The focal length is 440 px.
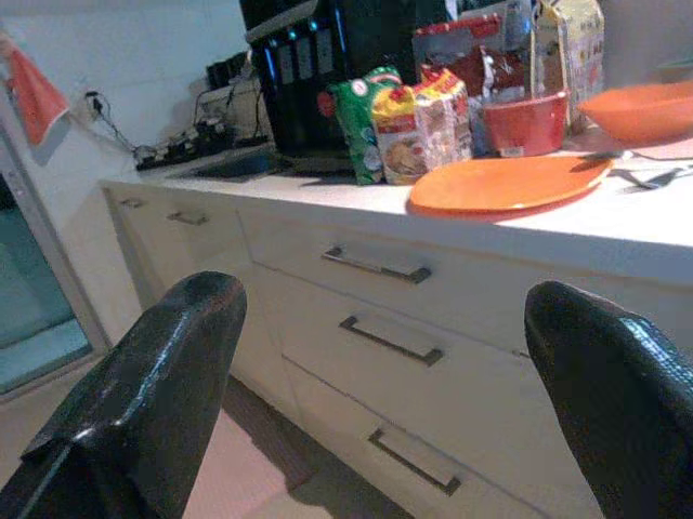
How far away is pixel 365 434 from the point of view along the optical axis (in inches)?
33.05

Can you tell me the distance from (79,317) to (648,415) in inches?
71.06

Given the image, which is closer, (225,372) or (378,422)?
(225,372)

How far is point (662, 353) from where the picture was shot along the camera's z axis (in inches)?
2.65

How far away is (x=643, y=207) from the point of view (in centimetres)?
38.9

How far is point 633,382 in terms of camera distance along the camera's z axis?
66 millimetres

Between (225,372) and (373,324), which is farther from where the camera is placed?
(373,324)

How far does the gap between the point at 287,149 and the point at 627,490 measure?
87.2cm

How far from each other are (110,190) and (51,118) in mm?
269

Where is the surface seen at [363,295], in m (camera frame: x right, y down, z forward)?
(0.019, 0.052, 0.648)

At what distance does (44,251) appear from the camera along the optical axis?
4.757 feet

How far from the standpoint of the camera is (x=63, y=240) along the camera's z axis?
143.3cm

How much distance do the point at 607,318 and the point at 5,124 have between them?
1635 millimetres

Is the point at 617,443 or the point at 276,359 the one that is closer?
the point at 617,443

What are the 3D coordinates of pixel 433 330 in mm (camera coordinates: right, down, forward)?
(106, 89, 565)

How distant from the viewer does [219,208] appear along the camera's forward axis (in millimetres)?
892

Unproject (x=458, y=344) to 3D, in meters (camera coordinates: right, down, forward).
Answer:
(0.133, 0.103, 0.543)

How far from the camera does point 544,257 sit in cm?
39.9

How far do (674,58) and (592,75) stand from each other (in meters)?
0.124

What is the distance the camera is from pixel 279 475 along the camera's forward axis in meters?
1.050

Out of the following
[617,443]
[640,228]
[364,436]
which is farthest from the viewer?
[364,436]

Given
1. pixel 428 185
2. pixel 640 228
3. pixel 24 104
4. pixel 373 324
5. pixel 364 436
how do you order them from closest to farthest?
pixel 640 228 → pixel 428 185 → pixel 373 324 → pixel 364 436 → pixel 24 104

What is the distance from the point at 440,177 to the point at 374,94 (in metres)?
0.166
